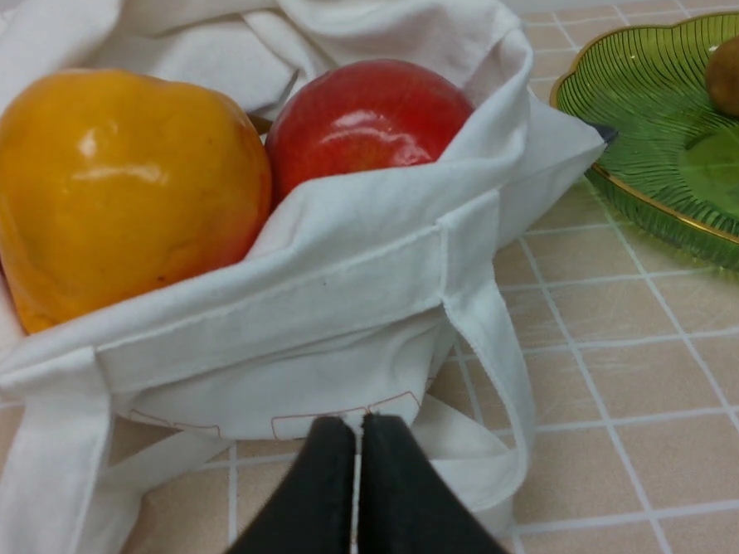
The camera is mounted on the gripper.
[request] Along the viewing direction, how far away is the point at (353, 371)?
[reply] Approximately 22.2 cm.
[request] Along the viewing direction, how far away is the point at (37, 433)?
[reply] Approximately 18.6 cm.
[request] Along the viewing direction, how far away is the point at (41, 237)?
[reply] Approximately 18.3 cm.
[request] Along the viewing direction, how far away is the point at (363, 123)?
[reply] Approximately 22.3 cm.
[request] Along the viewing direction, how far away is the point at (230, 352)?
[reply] Approximately 19.7 cm.
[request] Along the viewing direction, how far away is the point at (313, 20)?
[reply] Approximately 26.6 cm.
